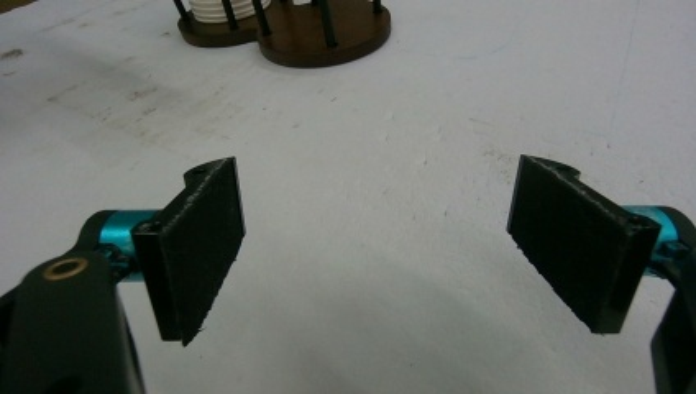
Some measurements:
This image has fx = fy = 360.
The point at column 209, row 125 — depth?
22.1 cm
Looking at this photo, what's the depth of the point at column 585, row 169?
16.2 cm
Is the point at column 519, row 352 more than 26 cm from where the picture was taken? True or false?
false
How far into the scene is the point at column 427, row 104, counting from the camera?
21.0 cm
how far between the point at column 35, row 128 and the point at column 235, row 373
24.1 cm
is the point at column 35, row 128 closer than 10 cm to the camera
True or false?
false
